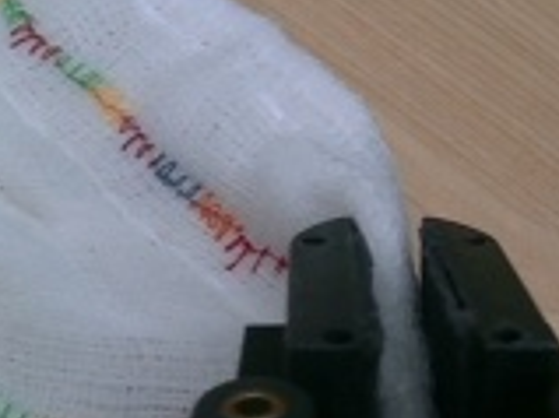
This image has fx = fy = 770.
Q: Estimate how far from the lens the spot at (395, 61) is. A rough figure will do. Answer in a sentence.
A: From where the picture was taken, the spot at (395, 61) is about 170 millimetres away.
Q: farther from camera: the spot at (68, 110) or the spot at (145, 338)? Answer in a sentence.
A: Given the spot at (68, 110) and the spot at (145, 338), the farther one from the lens is the spot at (68, 110).
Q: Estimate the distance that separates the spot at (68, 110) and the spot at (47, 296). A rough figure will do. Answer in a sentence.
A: The Euclidean distance from the spot at (68, 110) to the spot at (47, 296) measures 42 millimetres.
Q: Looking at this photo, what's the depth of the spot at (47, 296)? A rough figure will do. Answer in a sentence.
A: The spot at (47, 296) has a depth from the camera of 109 millimetres.
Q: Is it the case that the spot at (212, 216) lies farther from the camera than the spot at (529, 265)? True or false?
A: False.
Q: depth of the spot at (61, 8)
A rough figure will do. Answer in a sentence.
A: Relative to the camera, the spot at (61, 8) sits at a depth of 151 millimetres.
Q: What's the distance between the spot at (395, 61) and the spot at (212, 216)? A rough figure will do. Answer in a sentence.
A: Between the spot at (395, 61) and the spot at (212, 216), the distance is 66 millimetres.
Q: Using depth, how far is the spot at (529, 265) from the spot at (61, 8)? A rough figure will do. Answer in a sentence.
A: The Euclidean distance from the spot at (529, 265) to the spot at (61, 8) measures 105 millimetres.
